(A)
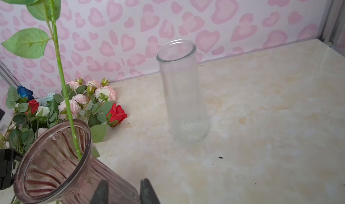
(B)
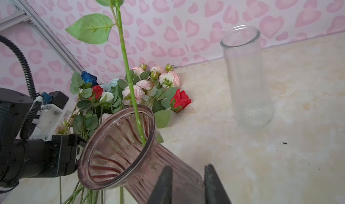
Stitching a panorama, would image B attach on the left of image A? yes
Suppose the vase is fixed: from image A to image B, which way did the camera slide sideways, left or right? left
